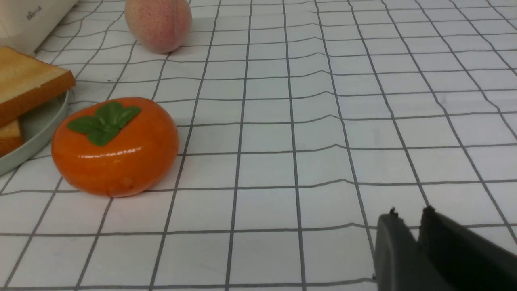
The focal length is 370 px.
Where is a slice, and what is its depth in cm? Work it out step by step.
Location: (11, 140)
Opposite edges: (11, 121), (11, 151)
Size in the image = 151 - 121 = 30 px
Physical size: about 2.7 cm
Depth = focal length * physical size / size in the image = 370 * 2.7 / 30 = 33.3 cm
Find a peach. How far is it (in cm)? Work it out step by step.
Location: (158, 18)
Opposite edges: (128, 26), (191, 26)
Size in the image = 191 - 128 = 63 px
Physical size: about 6.8 cm
Depth = focal length * physical size / size in the image = 370 * 6.8 / 63 = 39.9 cm
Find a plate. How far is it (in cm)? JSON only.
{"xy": [40, 121], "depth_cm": 34.9}
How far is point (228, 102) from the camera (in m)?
0.366
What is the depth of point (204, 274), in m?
0.232
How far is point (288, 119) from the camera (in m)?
0.340
